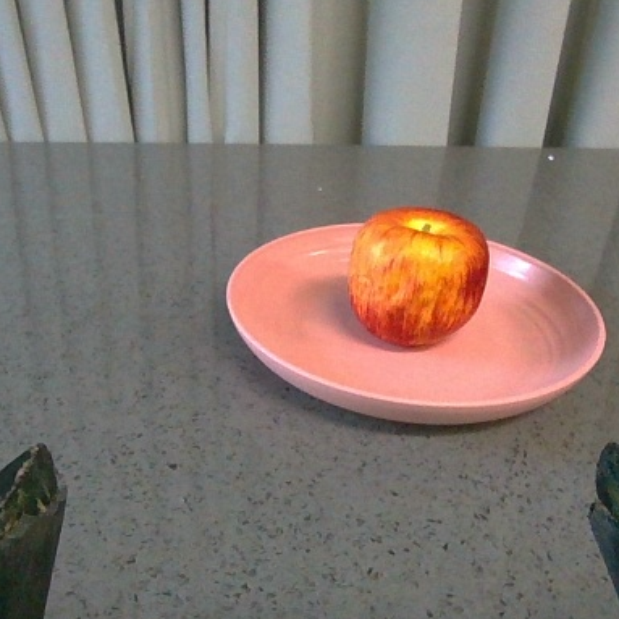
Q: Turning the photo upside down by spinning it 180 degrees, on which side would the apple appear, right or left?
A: left
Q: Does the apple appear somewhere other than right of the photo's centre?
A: no
